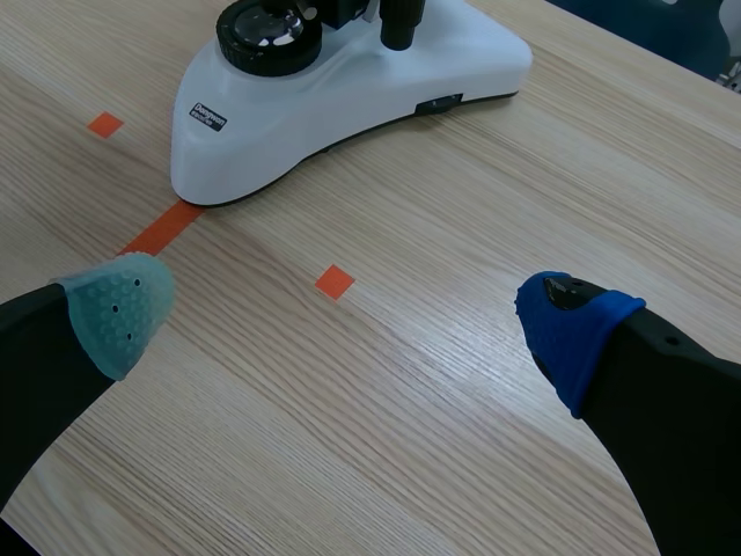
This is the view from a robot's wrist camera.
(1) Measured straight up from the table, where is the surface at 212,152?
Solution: About 5 cm
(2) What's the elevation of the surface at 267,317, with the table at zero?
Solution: About 0 cm
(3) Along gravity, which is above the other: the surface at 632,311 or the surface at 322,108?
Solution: The surface at 632,311
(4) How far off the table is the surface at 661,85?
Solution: About 0 cm
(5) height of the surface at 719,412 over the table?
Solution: About 21 cm
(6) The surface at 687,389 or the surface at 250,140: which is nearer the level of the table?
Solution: The surface at 250,140
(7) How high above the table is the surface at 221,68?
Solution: About 7 cm
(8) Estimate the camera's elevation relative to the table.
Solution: About 27 cm
